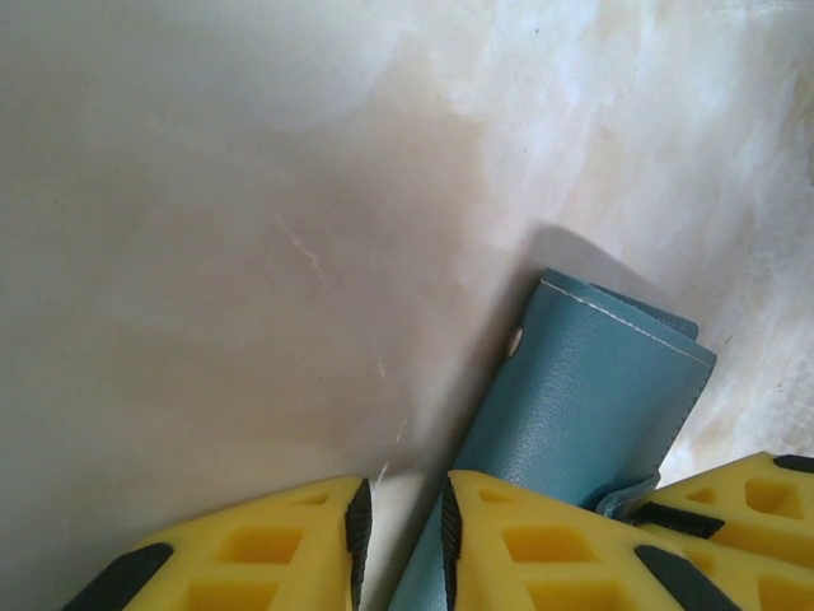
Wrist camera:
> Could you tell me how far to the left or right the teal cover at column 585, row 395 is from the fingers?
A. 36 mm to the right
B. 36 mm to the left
A
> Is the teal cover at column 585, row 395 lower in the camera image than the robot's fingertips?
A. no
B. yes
A
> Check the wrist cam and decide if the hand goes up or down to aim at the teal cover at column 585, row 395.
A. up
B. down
A
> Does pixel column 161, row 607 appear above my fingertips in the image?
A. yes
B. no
B
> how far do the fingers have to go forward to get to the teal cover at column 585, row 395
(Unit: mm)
13 mm
